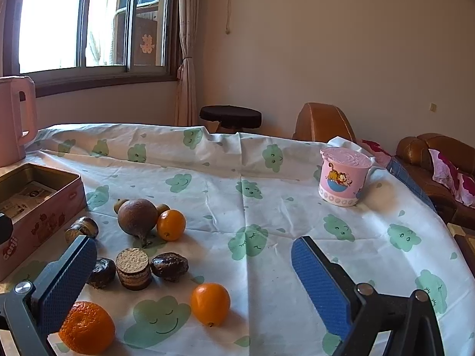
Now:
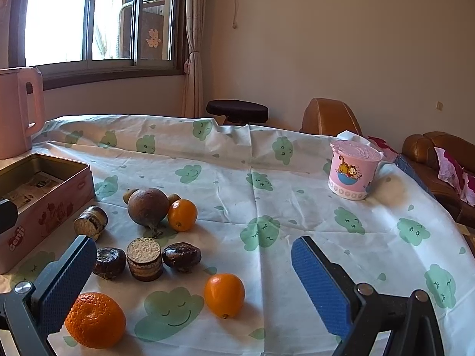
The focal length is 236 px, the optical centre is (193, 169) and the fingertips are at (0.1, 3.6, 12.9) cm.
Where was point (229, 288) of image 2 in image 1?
[214, 297]
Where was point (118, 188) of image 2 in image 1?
[109, 198]
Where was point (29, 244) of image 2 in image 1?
[22, 254]
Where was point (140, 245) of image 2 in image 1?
[128, 256]
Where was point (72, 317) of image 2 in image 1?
[64, 325]
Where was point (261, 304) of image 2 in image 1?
[247, 313]
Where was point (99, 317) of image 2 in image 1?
[88, 325]
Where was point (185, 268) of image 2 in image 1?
[172, 278]
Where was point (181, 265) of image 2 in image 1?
[168, 275]
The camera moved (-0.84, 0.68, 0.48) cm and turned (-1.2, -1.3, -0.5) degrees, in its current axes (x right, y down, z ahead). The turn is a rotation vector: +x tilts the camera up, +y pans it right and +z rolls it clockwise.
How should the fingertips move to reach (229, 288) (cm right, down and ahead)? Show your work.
Same point in image 1: (214, 297)
Lens distortion: too large to triangulate
Depth by eye ≈ 16.6 cm
Right of the camera ≈ 2.8 cm
Down from the camera ≈ 9.3 cm
From the fingertips = (right, down, depth) - fingertips = (2.8, 9.3, 16.6) - (0.1, 3.6, 12.9) = (2.7, 5.7, 3.7) cm
If I closed now, would that point be between the fingertips? no
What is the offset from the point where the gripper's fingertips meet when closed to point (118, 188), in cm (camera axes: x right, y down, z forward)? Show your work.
Same point in image 1: (109, 198)
Lens distortion: small
Corrected for the turn = (109, 198) rotated by (1.2, 1.3, 0.5) degrees = (115, 192)
Disparity in y = 192 - 188 = 4 px, too small to triangulate
Depth by eye ≈ 34.9 cm
Right of the camera ≈ -11.4 cm
Down from the camera ≈ 3.0 cm
From the fingertips = (right, down, depth) - fingertips = (-11.4, 3.0, 34.9) - (0.1, 3.6, 12.9) = (-11.5, -0.6, 22.0) cm
If I closed now, would that point be between the fingertips? no
